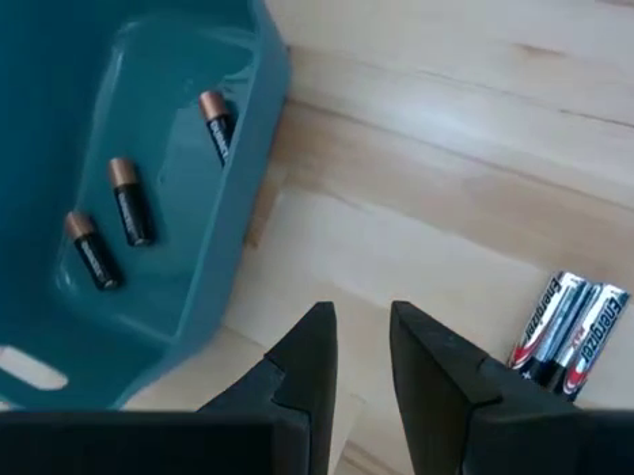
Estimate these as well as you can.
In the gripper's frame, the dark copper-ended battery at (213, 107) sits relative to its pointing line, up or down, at 4.4 cm up.
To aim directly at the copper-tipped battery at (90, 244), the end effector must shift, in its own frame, down.
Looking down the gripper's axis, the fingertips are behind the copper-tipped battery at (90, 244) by 13.8 cm.
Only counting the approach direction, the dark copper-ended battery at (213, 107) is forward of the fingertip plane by 13.9 cm.
